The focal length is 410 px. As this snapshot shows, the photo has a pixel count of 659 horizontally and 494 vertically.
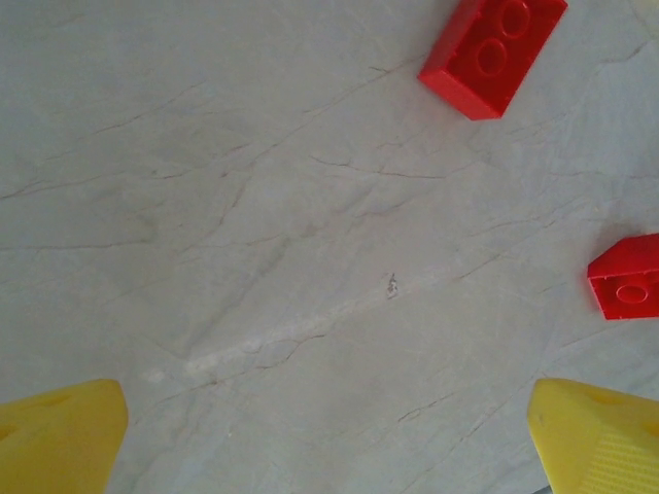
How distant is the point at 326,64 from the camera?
15.4 centimetres

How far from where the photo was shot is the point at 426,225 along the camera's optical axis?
18.2 centimetres

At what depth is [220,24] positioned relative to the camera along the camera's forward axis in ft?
0.466

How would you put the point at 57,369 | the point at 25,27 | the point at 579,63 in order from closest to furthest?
the point at 25,27
the point at 57,369
the point at 579,63

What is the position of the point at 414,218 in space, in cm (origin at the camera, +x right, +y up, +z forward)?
(4.0, 1.3, 18.0)

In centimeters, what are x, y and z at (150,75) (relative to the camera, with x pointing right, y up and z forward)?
(-6.0, 6.0, 14.0)

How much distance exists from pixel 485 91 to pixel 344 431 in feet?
0.539

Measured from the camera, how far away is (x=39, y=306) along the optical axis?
14.9 cm

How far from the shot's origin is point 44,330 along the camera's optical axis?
15.2cm

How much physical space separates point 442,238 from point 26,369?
7.05 inches

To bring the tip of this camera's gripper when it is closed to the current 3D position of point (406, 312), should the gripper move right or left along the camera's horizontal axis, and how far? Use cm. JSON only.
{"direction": "right", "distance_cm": 3.8}

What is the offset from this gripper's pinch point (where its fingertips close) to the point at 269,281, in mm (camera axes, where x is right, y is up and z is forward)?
(-24, 21, 77)

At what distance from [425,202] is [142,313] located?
0.127 m

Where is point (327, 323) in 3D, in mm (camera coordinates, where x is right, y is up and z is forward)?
(2, -34, 181)

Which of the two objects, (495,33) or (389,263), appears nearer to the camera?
(495,33)

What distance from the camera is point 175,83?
0.469ft

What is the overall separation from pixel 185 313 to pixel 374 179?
9.5 cm

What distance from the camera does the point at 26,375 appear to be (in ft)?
0.504

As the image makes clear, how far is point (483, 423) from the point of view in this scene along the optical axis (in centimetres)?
22.1

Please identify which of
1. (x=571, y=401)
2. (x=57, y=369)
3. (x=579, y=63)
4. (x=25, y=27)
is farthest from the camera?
(x=579, y=63)

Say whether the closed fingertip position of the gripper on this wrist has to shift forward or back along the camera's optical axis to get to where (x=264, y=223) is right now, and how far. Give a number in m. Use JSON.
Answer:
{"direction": "forward", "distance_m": 0.070}

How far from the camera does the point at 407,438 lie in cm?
20.9

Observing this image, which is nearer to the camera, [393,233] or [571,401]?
[571,401]

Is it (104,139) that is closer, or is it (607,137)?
(104,139)

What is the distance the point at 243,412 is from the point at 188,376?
0.101 ft

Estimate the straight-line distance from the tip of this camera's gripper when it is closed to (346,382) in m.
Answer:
0.103

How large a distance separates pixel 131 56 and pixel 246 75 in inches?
1.55
